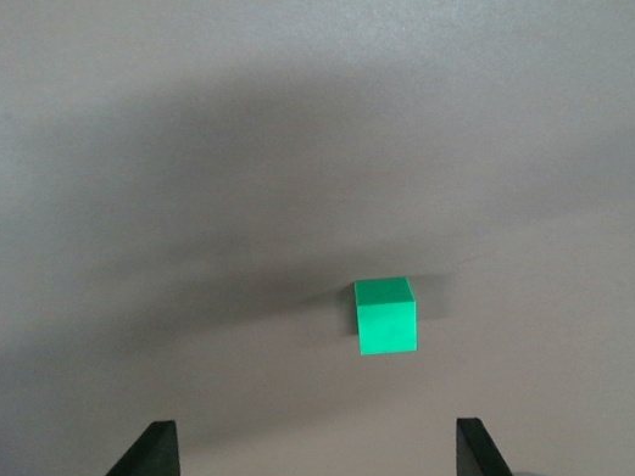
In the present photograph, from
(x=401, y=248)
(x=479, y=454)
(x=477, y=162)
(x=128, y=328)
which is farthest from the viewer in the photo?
(x=128, y=328)

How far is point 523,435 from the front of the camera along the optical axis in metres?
0.352

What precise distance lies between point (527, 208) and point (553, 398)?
0.157 m

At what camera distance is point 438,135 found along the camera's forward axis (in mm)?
273

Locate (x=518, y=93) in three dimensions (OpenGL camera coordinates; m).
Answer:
(0.114, 0.082, -0.263)

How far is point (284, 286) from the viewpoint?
31.1 centimetres

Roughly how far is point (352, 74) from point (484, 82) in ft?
0.243

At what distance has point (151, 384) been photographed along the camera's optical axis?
34.0cm

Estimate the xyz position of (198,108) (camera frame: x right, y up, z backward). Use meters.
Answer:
(-0.067, 0.072, -0.272)

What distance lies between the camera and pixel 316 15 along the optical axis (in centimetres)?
25.2

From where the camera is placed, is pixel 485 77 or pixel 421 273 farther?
pixel 421 273

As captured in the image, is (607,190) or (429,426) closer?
(607,190)

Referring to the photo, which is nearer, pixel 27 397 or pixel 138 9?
pixel 138 9

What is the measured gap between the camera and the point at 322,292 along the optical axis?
12.27 inches

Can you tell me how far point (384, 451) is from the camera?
1.182 ft

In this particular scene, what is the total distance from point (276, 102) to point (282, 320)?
0.463 ft

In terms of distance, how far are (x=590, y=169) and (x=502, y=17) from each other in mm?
106

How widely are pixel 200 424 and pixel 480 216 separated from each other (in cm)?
25.2

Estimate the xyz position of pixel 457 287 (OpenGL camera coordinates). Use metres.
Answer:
(0.094, -0.033, -0.308)

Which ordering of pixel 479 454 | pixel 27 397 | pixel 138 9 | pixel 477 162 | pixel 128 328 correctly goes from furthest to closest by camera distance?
pixel 27 397 > pixel 128 328 > pixel 477 162 > pixel 138 9 > pixel 479 454

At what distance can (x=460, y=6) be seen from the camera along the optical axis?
248mm

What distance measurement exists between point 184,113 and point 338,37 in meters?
0.095

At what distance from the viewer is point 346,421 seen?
35.0 cm
